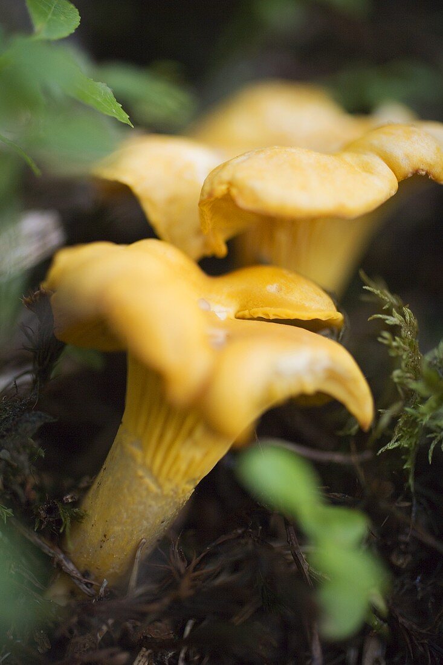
**Question:** How much is the width of the mushroom stem at x=142, y=476? (Unit: inches)
**Answer:** 0.7 inches

**Question:** How far does the camera sit from the mushroom stem at x=142, y=476?
A: 10.3 inches
B: 5.2 inches
C: 20.3 inches
**Answer:** B

